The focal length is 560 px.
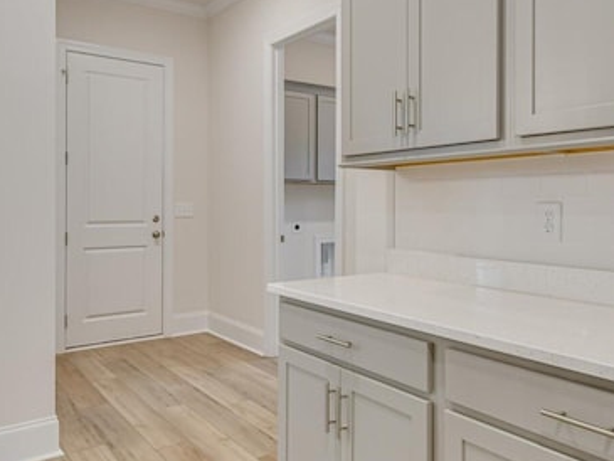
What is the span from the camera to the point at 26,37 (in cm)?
249

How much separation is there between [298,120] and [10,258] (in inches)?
115

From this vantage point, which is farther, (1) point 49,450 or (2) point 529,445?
(1) point 49,450

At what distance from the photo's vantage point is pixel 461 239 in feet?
6.90

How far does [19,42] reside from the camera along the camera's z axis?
2.47m

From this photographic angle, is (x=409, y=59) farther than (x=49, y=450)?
No

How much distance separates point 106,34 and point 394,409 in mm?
3942

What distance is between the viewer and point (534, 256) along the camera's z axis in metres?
1.85

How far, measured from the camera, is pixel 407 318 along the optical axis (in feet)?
4.88

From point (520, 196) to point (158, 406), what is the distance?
237cm

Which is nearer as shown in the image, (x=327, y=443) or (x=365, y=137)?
(x=327, y=443)

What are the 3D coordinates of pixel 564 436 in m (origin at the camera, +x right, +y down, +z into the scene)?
(0.52, 0.41, 1.16)

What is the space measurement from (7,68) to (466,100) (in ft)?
6.57

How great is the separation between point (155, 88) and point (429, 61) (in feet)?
10.7

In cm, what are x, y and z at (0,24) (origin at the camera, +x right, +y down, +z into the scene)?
(-135, -91, 243)

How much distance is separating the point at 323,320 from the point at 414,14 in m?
1.08

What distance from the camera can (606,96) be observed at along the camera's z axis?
1.38 m

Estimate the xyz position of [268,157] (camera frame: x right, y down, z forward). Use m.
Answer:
(-0.28, -0.54, 4.08)

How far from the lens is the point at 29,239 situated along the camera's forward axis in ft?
8.35

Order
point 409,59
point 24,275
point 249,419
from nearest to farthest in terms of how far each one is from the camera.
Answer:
point 409,59 < point 24,275 < point 249,419

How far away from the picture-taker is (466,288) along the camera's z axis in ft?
6.45

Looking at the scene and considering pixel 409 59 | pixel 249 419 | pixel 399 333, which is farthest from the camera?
pixel 249 419

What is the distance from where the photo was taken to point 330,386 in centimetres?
177
